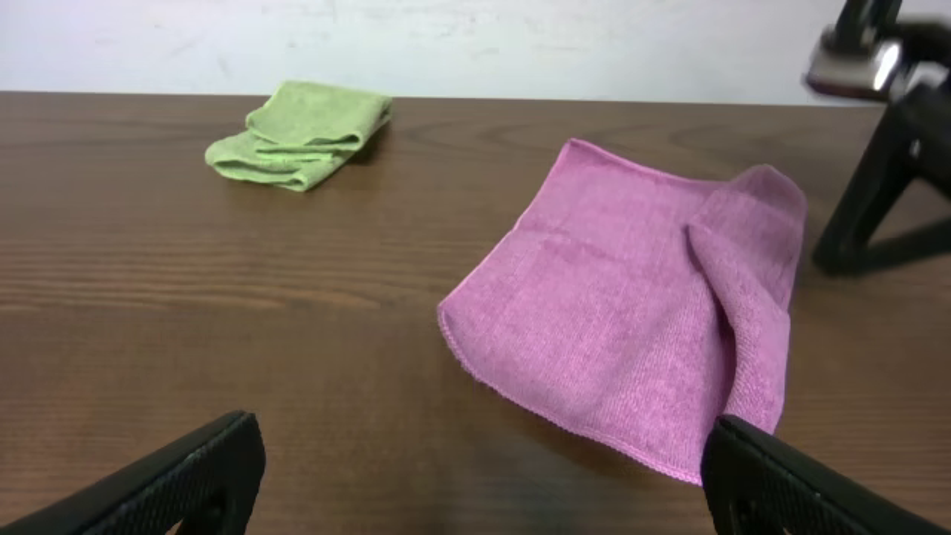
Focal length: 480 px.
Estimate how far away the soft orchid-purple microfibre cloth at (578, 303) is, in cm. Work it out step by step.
True size ≈ 21.7 cm
Edges: (458, 287), (788, 333)
Size in pixels = √((788 - 458)² + (333 - 287)²) = 333 px
Distance = focal length × true size / size in pixels = 480 × 21.7 / 333 = 31.3 cm
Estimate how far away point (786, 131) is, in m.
0.568
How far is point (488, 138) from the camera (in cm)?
51.5
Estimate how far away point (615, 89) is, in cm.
61.9
